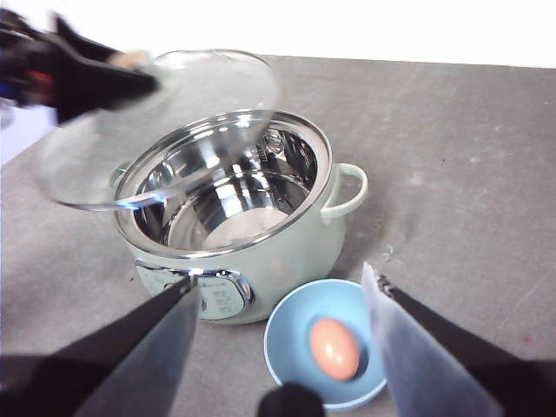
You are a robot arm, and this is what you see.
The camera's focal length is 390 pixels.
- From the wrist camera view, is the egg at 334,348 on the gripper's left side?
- no
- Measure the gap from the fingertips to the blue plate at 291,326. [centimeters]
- It's 27.1 centimeters.
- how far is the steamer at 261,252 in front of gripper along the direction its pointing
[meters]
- About 0.195 meters, forward only.
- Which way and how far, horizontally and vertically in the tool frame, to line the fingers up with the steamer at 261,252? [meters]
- Go 0.020 meters left and 0.091 meters down.
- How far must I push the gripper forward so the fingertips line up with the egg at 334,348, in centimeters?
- The egg at 334,348 is 17.2 centimeters ahead.
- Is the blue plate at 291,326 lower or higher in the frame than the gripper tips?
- The blue plate at 291,326 is lower in the frame.
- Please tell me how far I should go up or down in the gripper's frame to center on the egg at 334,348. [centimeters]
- Shift 17.8 centimeters down.
